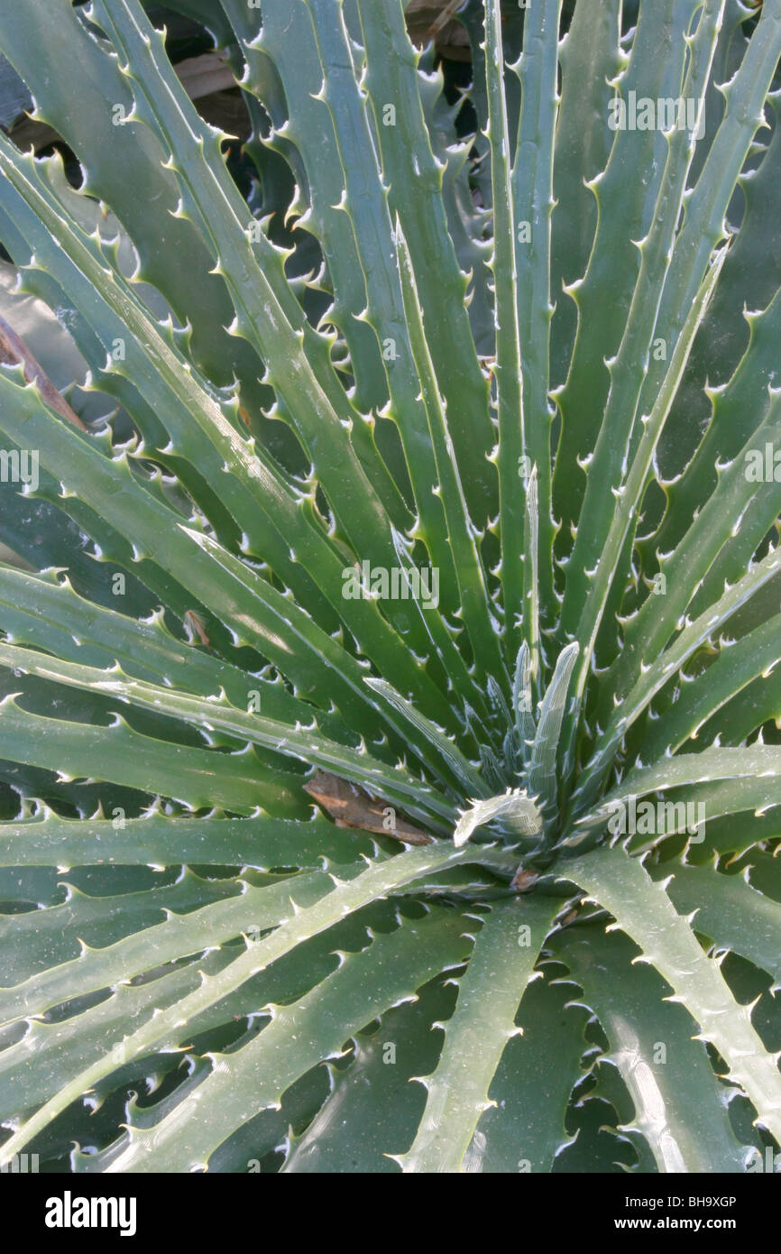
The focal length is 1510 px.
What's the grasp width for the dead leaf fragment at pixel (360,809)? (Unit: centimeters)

~2.2cm

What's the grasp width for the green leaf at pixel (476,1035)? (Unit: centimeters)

~3.1cm

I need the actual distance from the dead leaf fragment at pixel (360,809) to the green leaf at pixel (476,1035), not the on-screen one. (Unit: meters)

~0.240m

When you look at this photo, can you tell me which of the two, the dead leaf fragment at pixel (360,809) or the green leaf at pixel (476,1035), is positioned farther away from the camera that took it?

the dead leaf fragment

